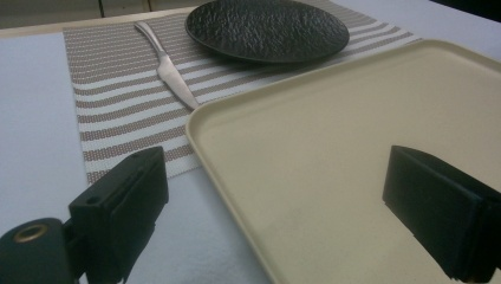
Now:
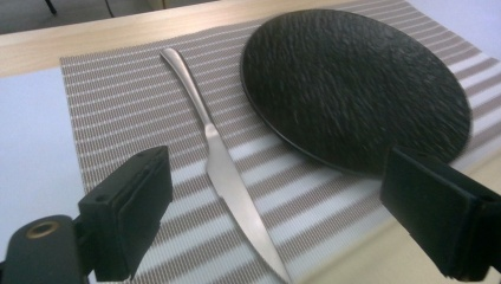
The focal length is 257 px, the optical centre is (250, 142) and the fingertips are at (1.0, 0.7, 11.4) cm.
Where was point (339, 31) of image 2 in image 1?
[256, 1]
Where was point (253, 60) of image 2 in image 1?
[196, 19]
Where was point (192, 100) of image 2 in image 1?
[152, 44]
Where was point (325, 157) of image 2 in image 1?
[247, 55]
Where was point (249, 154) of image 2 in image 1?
[189, 66]
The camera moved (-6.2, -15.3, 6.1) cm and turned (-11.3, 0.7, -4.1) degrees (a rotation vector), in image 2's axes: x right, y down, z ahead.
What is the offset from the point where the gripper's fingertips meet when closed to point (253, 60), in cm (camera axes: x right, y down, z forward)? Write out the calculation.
Match in image 1: (196, 19)
Lens distortion: small
Without the rotation = (196, 19) rotated by (11.3, -0.7, 4.1) degrees = (198, -56)
Parallax in y = -56 - 60 = -116 px
Pixels from centre = -56 - 142 = -198 px
Depth = (focal length * move down - pixels from centre * move ahead) / parallax = (257 * (-15.3) - (-198) * 6.1) / (-116) = (-3932.1 - (-1207.8)) / (-116) = -2724.3 / (-116) = 23.5 cm
Right of the camera = (x - centre x) * depth / focal length = (253 - 250) * 23.5 / 257 = 0.3 cm
Down from the camera = (y - centre y) * depth / focal length = (60 - 142) * 23.5 / 257 = -7.5 cm
Offset = (right, down, depth) - fingertips = (0.3, -7.5, 23.5) - (1.0, 0.7, 11.4) = (-0.7, -8.2, 12.1) cm
If I closed now, would that point be between the fingertips? no
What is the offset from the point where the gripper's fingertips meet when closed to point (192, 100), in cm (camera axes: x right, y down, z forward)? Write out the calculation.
Match in image 1: (152, 44)
Lens distortion: small
Without the rotation = (152, 44) rotated by (11.3, -0.7, 4.1) degrees = (148, -28)
Parallax in y = -28 - 100 = -128 px
Pixels from centre = -28 - 142 = -170 px
Depth = (focal length * move down - pixels from centre * move ahead) / parallax = (257 * (-15.3) - (-170) * 6.1) / (-128) = (-3932.1 - (-1037)) / (-128) = -2895.1 / (-128) = 22.6 cm
Right of the camera = (x - centre x) * depth / focal length = (192 - 250) * 22.6 / 257 = -5.1 cm
Down from the camera = (y - centre y) * depth / focal length = (100 - 142) * 22.6 / 257 = -3.7 cm
Offset = (right, down, depth) - fingertips = (-5.1, -3.7, 22.6) - (1.0, 0.7, 11.4) = (-6.1, -4.4, 11.2) cm
If I closed now, would that point be between the fingertips? no
